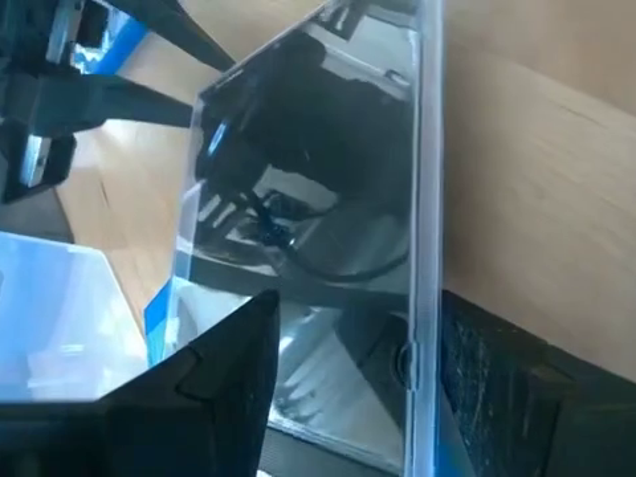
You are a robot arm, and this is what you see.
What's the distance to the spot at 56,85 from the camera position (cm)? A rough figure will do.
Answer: 19 centimetres
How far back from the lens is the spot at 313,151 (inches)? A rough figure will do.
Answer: 5 inches
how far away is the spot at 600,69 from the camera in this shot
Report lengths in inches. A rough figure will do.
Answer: 4 inches
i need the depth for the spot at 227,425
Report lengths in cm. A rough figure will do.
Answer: 6 centimetres
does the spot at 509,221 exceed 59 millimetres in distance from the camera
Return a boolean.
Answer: true
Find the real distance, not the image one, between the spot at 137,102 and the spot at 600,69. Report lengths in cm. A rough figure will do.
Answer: 19 centimetres
